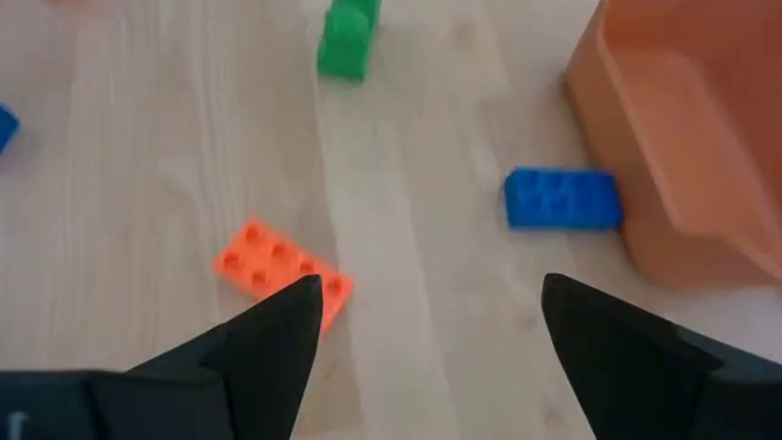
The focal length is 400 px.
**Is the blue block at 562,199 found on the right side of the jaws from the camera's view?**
Yes.

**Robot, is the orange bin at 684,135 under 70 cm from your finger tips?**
Yes.

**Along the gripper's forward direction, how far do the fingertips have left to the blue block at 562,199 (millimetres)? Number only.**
122

